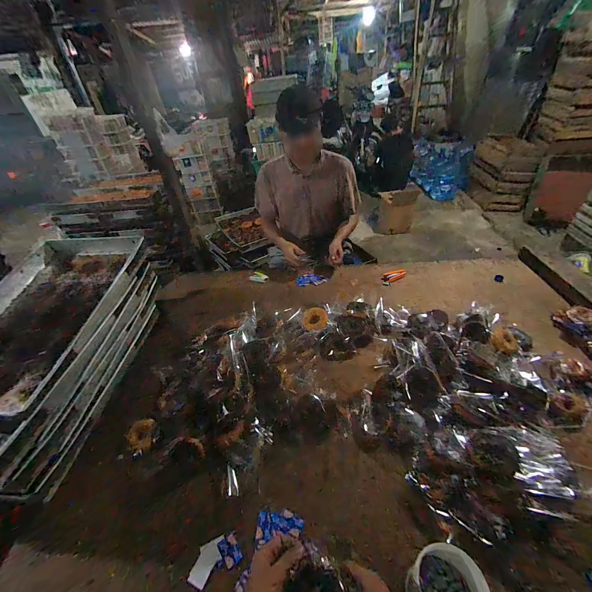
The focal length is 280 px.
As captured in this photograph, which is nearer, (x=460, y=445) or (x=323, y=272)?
(x=460, y=445)

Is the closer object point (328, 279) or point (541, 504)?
point (541, 504)

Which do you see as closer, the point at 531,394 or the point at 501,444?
the point at 501,444

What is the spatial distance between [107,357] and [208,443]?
14.77 inches

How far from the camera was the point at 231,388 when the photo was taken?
768 millimetres

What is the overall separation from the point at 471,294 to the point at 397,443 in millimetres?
691

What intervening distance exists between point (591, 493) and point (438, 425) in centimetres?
29.5

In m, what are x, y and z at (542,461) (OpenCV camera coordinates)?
(0.554, 0.372, 0.639)

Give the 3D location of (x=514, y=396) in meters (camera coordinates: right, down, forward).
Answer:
(0.587, 0.269, 0.763)

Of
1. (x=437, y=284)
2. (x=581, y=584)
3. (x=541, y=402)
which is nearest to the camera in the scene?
(x=581, y=584)

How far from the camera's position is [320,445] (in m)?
0.740

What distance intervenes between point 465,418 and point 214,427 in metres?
0.642

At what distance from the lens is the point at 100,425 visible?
76.2 cm

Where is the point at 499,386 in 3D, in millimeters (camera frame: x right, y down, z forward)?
(558, 248, 780)

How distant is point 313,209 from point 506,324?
0.870 meters

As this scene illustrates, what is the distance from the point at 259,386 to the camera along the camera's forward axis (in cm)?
78.4

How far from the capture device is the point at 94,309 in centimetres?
76.7

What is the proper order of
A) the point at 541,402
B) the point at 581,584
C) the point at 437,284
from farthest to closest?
the point at 437,284 → the point at 541,402 → the point at 581,584

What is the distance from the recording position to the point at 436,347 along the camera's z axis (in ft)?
2.770

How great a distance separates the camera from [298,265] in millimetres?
1259

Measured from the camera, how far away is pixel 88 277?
95.2cm

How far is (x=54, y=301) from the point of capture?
2.871ft

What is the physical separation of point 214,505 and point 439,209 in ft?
8.466
